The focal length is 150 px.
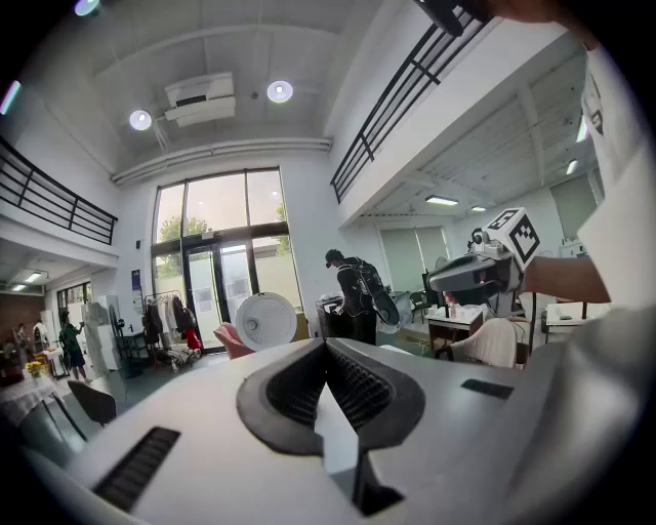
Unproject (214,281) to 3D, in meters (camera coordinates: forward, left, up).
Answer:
(3.017, 2.408, -0.414)

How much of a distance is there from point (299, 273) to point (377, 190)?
7.375 ft

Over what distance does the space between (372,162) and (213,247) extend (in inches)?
144.15

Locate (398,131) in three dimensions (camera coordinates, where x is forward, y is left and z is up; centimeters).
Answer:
(151.2, -95.9, 168.2)

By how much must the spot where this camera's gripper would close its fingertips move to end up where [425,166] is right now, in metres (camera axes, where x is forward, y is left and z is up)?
(1.895, -1.660, 1.622)

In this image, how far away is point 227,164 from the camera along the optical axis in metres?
3.243

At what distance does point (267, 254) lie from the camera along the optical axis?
11.450 ft

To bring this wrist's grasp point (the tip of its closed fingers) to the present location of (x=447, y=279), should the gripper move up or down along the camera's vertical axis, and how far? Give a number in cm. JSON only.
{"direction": "up", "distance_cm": 2.9}

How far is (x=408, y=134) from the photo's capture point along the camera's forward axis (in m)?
1.398

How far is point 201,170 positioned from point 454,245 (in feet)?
29.060

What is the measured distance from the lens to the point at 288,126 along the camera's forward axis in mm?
3379

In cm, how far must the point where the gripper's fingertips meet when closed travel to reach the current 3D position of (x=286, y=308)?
61.5

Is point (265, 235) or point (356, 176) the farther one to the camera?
point (265, 235)

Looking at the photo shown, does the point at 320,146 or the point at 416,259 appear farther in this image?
the point at 416,259

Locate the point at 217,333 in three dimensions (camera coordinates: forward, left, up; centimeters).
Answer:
(154.2, 125.6, -84.7)

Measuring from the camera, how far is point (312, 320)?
10.636 feet

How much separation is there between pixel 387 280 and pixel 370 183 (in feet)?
8.602

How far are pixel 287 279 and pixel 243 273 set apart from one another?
3.328 feet

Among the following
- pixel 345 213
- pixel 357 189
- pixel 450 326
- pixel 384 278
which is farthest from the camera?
pixel 384 278

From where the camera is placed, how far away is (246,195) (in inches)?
139.08

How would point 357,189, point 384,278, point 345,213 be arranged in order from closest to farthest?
point 357,189, point 345,213, point 384,278

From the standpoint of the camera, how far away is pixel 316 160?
396.2cm

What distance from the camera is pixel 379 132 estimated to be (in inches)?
80.01

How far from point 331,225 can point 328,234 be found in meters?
0.264

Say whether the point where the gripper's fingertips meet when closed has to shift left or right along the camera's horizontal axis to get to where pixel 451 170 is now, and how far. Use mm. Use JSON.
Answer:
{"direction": "right", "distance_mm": 2319}

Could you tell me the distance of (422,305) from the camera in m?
3.596
